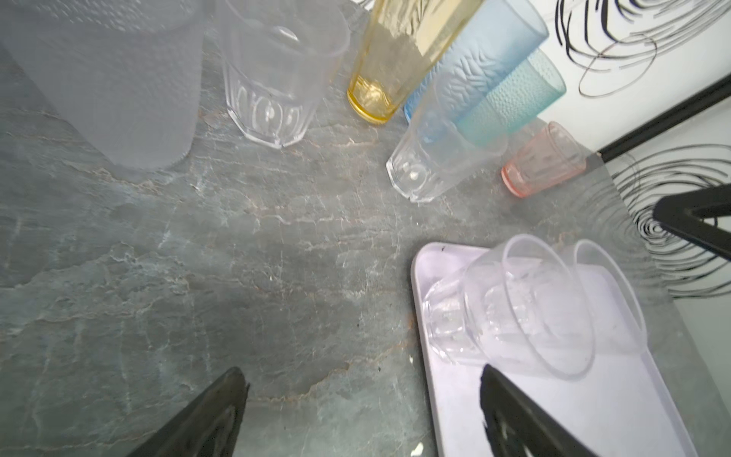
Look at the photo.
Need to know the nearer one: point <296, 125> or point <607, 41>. point <296, 125>
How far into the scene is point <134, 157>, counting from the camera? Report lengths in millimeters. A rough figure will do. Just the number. 155
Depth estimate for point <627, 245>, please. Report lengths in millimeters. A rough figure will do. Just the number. 509
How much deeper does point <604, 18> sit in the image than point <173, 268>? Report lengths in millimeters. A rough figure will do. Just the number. 292
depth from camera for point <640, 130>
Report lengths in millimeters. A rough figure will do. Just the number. 626
